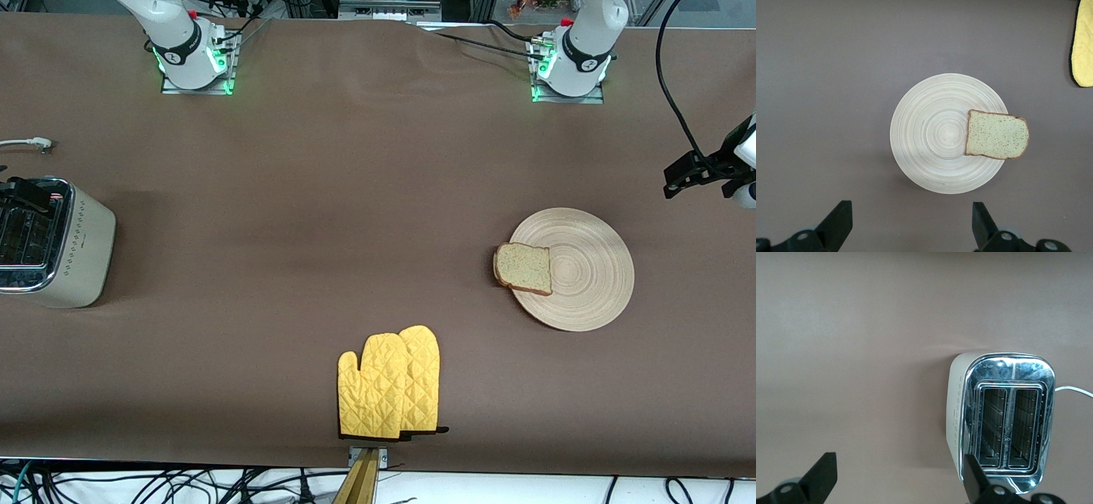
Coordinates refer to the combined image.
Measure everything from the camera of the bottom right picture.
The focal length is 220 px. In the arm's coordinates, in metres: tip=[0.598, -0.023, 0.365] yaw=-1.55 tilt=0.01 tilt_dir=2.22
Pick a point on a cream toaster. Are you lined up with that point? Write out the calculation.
Cream toaster: pixel (1010, 371)
Going straight down, the gripper lands at: (911, 386)
Error right in the picture ≈ 0.161 m
Error up in the picture ≈ 0.051 m
Picture right, in the arm's axes = (cos(yaw), sin(yaw)) = (cos(-1.55), sin(-1.55)) = (0.021, -1.000)
Picture up, in the arm's axes = (-sin(yaw), cos(yaw)) = (1.000, 0.021)
Move = error right × picture right + error up × picture up = 0.161 × (0.021, -1.000) + 0.051 × (1.000, 0.021) = (0.054, -0.160) m
New position = tip + move = (0.598, -0.023) + (0.054, -0.160) = (0.652, -0.183) m
Distance to move = √(0.054² + (-0.160)²) = 0.169 m
Lined up (within 0.02 m)? 0.169 ≥ 0.02, so no
